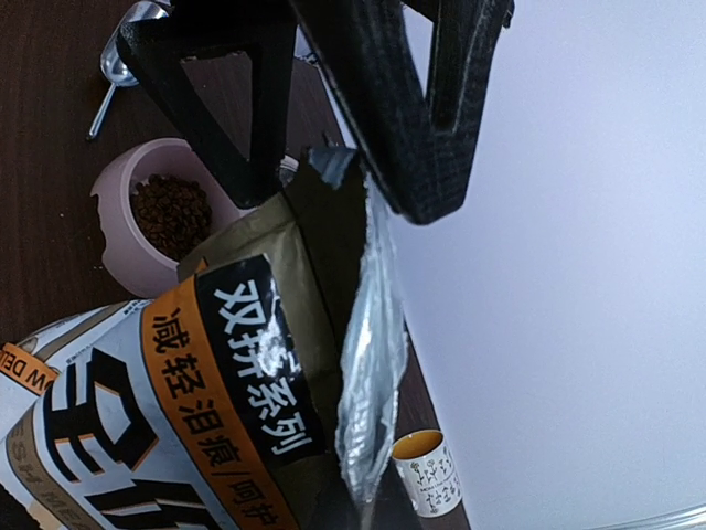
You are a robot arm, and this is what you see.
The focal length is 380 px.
Measured in the wrist cam image, the silver metal scoop's vertical distance from the end effector's aim line is 5.9 inches up.
The remaining forward travel before the fingers are even with the silver metal scoop is 10.9 inches.
The approach depth from the fingertips to the pink bowl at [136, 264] is about 7.3 inches.
Relative to my fingers, the silver metal scoop is on my left.
Relative to my fingers, the pink bowl is on my left.
